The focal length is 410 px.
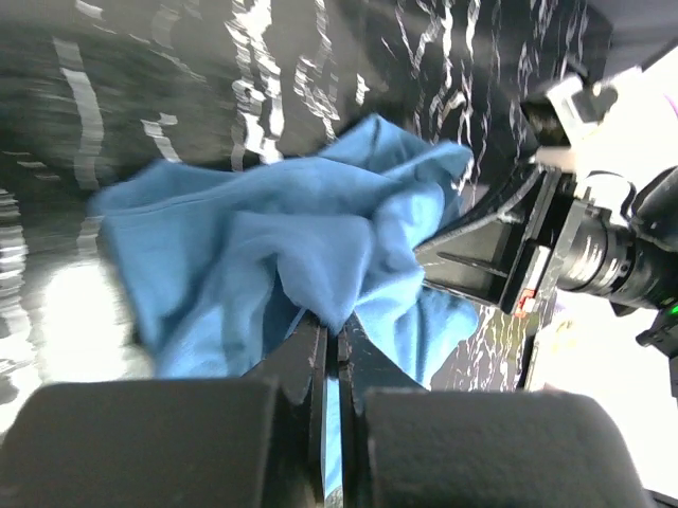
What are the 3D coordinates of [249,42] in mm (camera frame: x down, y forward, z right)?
(-105, 200, -44)

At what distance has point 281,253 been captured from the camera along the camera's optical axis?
0.513ft

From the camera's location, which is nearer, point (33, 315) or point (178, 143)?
point (33, 315)

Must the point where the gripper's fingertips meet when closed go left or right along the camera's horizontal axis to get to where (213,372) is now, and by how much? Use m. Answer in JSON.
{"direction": "left", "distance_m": 0.055}

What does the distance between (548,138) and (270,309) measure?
9.63 inches

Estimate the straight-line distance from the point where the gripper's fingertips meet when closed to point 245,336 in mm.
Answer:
50

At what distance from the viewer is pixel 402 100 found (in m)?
0.29

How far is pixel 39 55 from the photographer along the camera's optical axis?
0.477 ft

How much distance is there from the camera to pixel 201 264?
19.1cm

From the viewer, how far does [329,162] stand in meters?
0.24

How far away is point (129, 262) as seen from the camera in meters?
0.17

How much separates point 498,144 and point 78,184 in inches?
14.46

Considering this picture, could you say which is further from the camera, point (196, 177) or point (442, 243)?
point (442, 243)

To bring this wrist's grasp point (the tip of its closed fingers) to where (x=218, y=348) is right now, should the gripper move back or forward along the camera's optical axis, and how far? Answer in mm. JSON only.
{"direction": "forward", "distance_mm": 33}

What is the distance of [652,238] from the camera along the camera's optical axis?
0.28 meters

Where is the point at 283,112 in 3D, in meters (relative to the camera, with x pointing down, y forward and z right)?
(-0.079, 0.223, -0.031)

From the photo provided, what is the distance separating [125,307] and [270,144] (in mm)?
109

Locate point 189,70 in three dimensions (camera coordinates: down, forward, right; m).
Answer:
(-0.084, 0.183, -0.068)

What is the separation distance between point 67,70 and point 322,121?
130 millimetres

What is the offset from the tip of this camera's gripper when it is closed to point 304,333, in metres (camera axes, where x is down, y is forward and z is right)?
(0.001, -0.038, -0.008)

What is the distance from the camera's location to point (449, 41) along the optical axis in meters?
0.31

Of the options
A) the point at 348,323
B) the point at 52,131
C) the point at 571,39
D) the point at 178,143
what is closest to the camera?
the point at 348,323

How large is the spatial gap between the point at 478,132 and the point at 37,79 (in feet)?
1.08

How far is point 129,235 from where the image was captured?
169 millimetres

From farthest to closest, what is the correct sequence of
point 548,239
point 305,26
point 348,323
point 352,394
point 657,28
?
1. point 657,28
2. point 548,239
3. point 305,26
4. point 348,323
5. point 352,394
